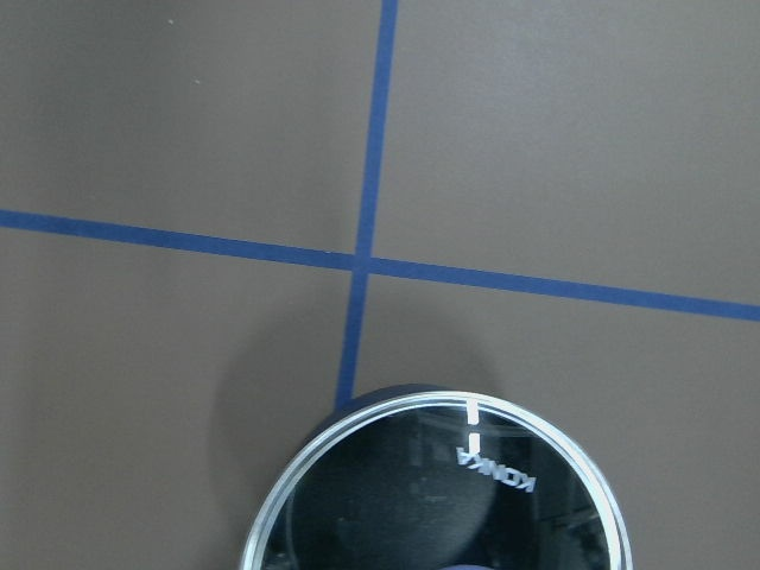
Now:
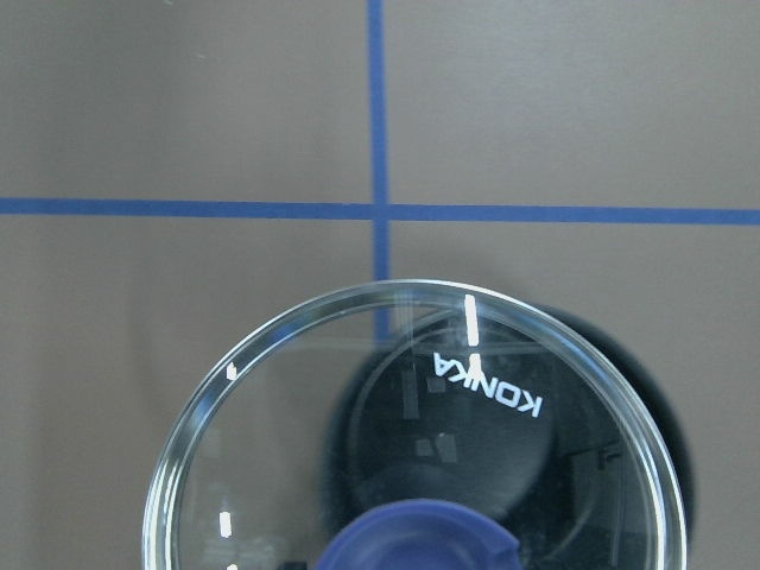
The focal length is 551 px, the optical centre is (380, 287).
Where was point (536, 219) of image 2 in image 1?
[513, 290]
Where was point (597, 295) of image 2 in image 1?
[563, 372]
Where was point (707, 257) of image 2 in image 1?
[672, 348]
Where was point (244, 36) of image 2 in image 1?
[244, 66]
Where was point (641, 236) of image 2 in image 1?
[612, 320]
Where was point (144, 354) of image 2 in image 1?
[101, 381]
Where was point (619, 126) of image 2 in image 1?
[605, 209]
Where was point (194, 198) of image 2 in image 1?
[172, 227]
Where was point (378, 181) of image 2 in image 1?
[362, 233]
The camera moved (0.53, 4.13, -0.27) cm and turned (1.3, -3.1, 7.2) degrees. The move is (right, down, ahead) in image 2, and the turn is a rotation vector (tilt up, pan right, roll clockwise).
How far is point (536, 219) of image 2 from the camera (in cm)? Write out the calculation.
Same point in image 1: (513, 290)
Lens distortion: small
Corrected for the turn = (513, 290) rotated by (-1.3, 3.1, -7.2) degrees = (545, 284)
Disparity in y = 284 - 219 = 65 px
Pixels from centre = 284 - 287 = -3 px
Depth = (focal length × move down - pixels from centre × move ahead) / disparity = (551 × 4.13 - (-3) × (-0.27)) / 65 = (2275.63 - 0.81) / 65 = 2274.82 / 65 = 35.0 cm
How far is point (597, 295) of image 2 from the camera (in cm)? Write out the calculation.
Same point in image 1: (563, 372)
Lens distortion: small
Corrected for the turn = (563, 372) rotated by (-1.3, 3.1, -7.2) degrees = (608, 361)
Disparity in y = 361 - 295 = 66 px
Pixels from centre = 361 - 287 = 74 px
Depth = (focal length × move down - pixels from centre × move ahead) / disparity = (551 × 4.13 - 74 × (-0.27)) / 66 = (2275.63 - (-19.98)) / 66 = 2295.61 / 66 = 34.8 cm
